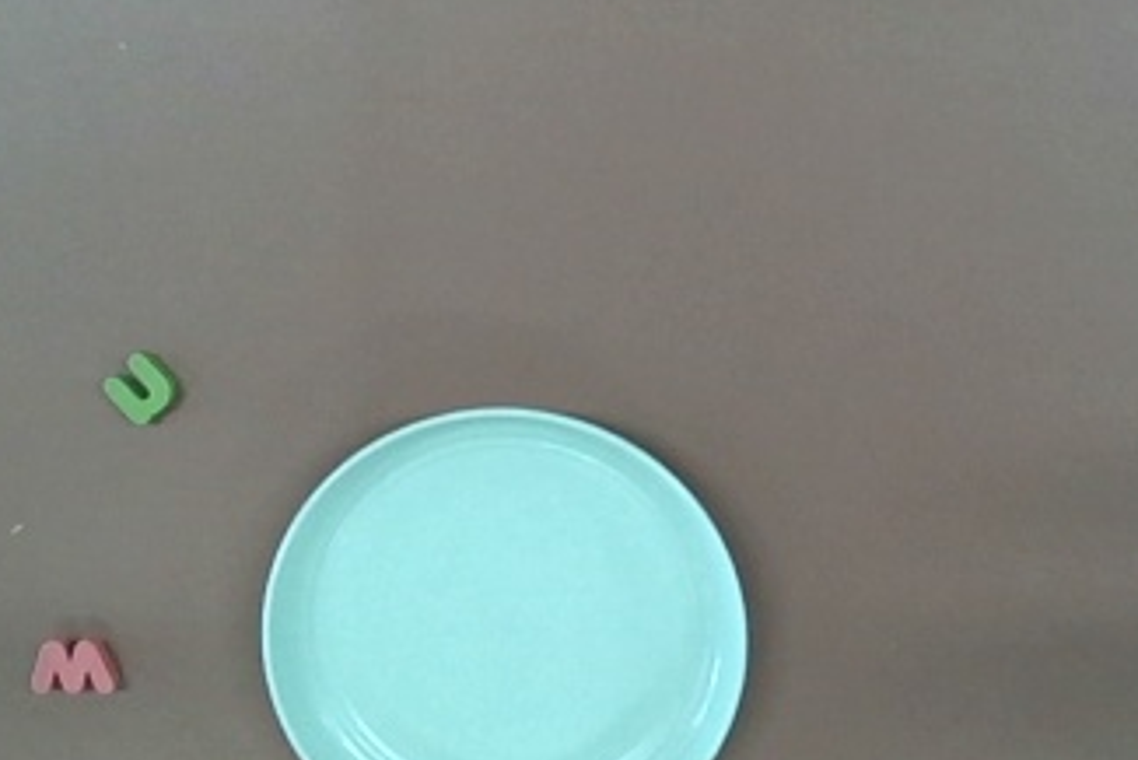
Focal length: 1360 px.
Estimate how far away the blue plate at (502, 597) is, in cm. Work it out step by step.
Real size ≈ 19.7 cm
Edges: (264, 639), (744, 639)
Size in the image = 744 - 264 = 480 px
Depth = focal length * real size / size in the image = 1360 * 19.7 / 480 = 55.8 cm
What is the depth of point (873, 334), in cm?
55.6
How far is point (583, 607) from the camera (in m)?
0.571
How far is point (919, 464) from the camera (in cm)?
56.4
